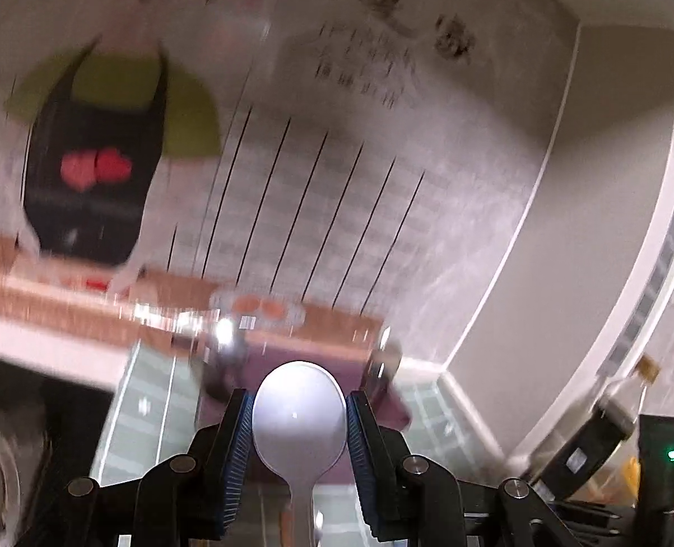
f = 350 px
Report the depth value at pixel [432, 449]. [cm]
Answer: Approximately 41.0 centimetres
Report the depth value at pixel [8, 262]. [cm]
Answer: Approximately 28.0 centimetres
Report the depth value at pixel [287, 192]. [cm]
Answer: Approximately 35.6 centimetres
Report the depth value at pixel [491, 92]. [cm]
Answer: Approximately 36.2 centimetres
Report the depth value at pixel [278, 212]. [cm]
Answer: Approximately 36.3 centimetres
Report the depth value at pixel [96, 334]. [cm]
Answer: Approximately 34.1 centimetres
